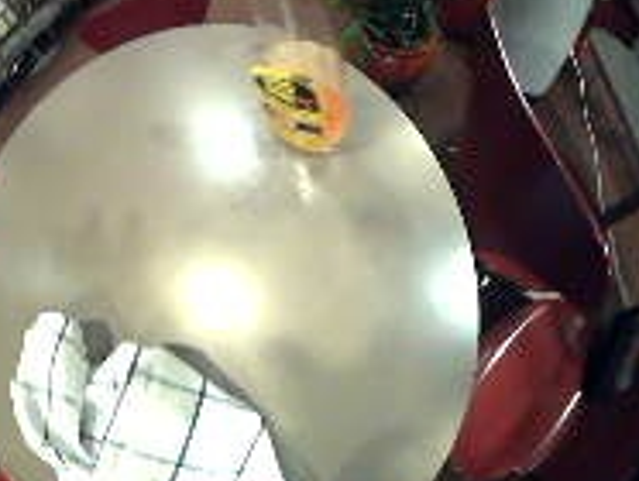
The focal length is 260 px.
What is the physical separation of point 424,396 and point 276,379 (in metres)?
0.128

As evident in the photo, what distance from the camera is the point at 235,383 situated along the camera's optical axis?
20.7 centimetres

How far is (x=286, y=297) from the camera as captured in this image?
22.6 cm

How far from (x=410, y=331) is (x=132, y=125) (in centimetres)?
42.9

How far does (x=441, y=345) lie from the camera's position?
0.704ft

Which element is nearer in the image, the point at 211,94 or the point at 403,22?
the point at 211,94

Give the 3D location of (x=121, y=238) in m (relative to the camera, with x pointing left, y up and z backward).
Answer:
(0.223, -0.003, -0.242)

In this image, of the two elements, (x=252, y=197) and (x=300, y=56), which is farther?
(x=252, y=197)

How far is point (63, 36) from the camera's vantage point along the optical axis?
184.9cm

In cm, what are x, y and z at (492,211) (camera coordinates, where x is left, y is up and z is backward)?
(-35.0, 4.9, -47.7)

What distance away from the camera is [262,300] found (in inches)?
8.87

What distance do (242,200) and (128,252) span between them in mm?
144

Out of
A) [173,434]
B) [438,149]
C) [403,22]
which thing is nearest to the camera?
[173,434]

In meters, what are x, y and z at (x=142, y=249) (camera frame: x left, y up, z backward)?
(0.188, -0.013, -0.238)

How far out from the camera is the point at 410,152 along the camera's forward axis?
0.260 meters

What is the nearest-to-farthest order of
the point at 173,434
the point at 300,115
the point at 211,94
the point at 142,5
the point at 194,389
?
the point at 173,434
the point at 194,389
the point at 300,115
the point at 211,94
the point at 142,5

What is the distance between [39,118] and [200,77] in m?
0.455

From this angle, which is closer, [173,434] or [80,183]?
[173,434]

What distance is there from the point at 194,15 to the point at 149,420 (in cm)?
90.8

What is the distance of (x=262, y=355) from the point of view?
0.214 meters

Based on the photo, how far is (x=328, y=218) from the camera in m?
0.244

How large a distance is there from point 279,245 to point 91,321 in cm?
23.6

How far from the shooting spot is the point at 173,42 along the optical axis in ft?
1.093
